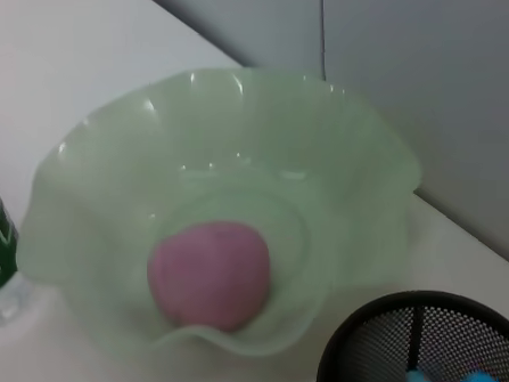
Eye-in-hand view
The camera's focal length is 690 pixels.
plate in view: Yes.
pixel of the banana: No banana visible.
